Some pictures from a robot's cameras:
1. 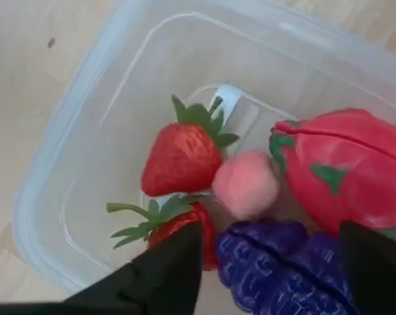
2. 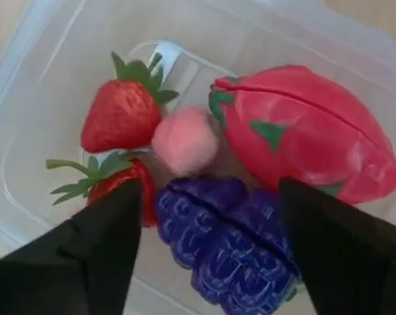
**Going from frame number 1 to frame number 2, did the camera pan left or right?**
Right.

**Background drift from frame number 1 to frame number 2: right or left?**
Left.

